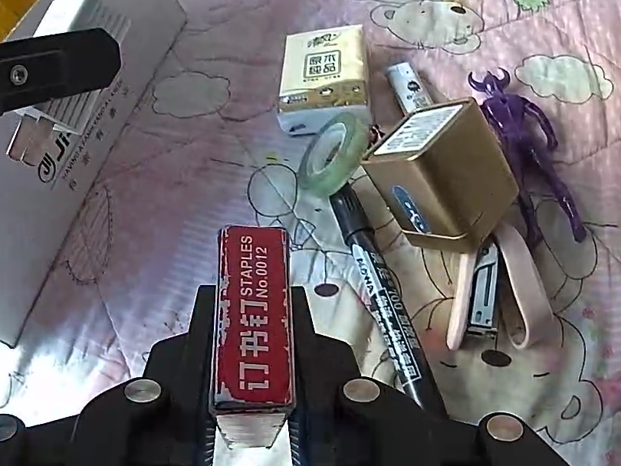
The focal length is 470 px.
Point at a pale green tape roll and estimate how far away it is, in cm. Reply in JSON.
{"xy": [319, 168], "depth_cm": 25.7}
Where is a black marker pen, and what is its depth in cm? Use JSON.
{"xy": [387, 306], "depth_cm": 19.6}
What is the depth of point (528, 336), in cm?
16.1
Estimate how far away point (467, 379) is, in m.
0.18
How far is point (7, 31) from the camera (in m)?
0.46
